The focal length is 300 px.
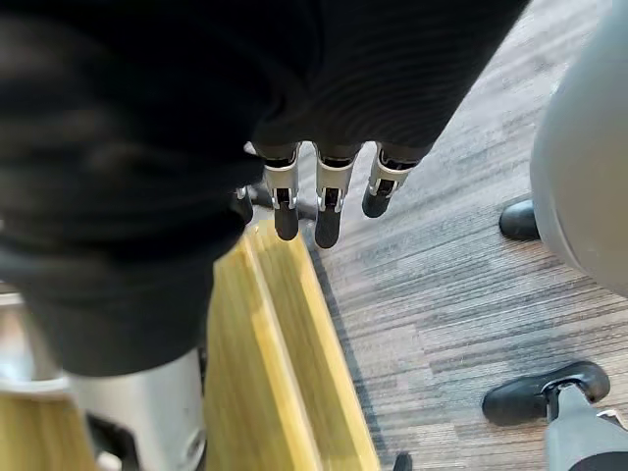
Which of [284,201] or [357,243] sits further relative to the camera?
[357,243]

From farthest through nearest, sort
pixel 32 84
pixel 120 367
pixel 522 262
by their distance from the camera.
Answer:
pixel 522 262 > pixel 120 367 > pixel 32 84

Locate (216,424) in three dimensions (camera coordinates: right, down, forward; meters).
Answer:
(-0.123, 0.244, 0.405)

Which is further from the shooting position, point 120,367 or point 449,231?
point 449,231

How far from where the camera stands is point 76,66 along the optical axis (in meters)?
0.031

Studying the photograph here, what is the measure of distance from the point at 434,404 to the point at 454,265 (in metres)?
0.258

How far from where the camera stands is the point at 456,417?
52.2cm

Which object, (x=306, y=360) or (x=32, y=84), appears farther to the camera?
(x=306, y=360)

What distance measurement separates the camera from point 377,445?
585 millimetres

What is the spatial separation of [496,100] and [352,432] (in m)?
0.613

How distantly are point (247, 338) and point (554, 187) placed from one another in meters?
0.354

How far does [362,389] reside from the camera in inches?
23.58

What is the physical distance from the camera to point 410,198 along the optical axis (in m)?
0.554

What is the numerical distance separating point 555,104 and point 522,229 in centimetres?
34.3

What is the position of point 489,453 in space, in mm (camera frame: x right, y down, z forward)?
(314, 354, 499)

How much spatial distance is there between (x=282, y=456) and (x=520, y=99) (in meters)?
0.635

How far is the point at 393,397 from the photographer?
22.46 inches

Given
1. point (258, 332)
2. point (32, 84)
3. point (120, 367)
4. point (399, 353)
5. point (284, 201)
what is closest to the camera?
point (32, 84)

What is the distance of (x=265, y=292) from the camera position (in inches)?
16.09

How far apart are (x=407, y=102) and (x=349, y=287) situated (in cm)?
56.6

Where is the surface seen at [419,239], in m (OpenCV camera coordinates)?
(0.211, -0.014, 0.548)

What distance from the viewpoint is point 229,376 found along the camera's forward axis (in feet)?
1.308

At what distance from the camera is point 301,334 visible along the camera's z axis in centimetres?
54.6
